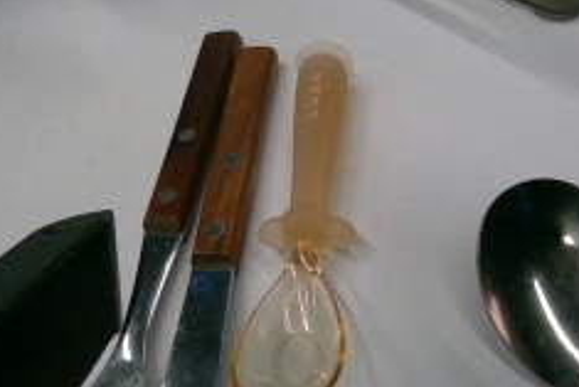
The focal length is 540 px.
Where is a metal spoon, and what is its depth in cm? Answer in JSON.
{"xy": [548, 242], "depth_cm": 12.7}
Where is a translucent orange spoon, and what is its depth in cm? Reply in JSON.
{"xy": [291, 346], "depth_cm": 13.3}
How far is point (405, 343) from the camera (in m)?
0.132
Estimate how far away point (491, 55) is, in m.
0.198
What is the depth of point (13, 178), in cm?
19.7
